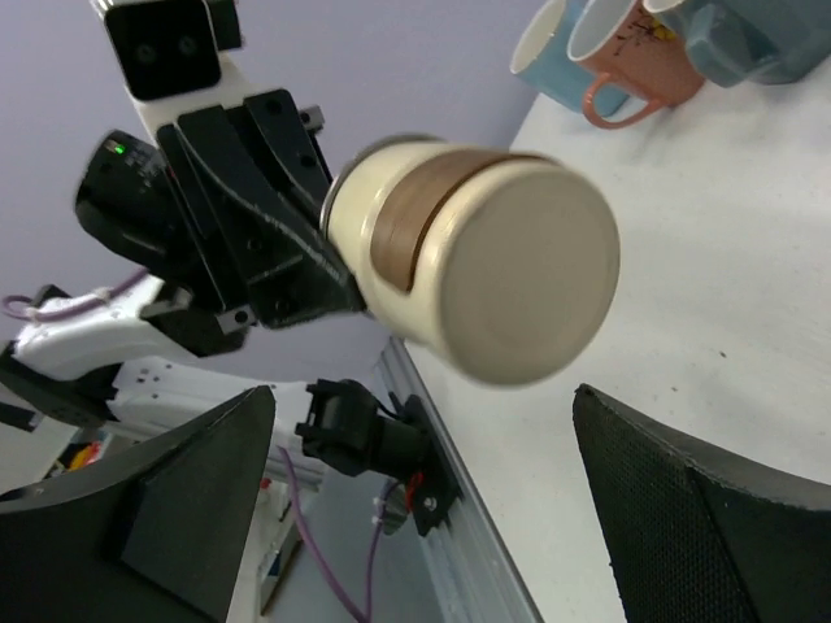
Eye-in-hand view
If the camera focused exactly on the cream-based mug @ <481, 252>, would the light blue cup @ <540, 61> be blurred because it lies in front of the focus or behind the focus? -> behind the focus
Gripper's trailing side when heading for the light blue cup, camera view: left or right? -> left
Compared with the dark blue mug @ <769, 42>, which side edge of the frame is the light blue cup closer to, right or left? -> left
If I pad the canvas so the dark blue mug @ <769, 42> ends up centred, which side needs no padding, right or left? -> left
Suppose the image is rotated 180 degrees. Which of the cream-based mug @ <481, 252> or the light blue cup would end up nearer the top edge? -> the cream-based mug
